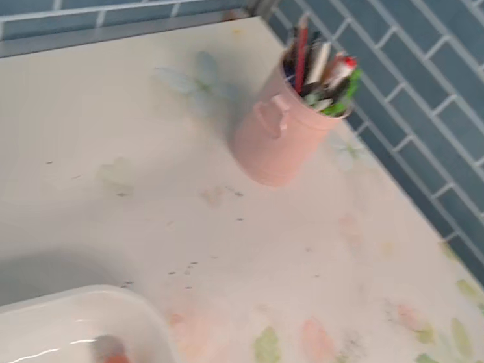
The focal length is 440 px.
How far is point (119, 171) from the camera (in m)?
0.431
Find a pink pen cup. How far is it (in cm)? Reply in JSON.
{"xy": [279, 134], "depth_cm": 46.4}
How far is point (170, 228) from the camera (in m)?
0.429
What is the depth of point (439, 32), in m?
0.593
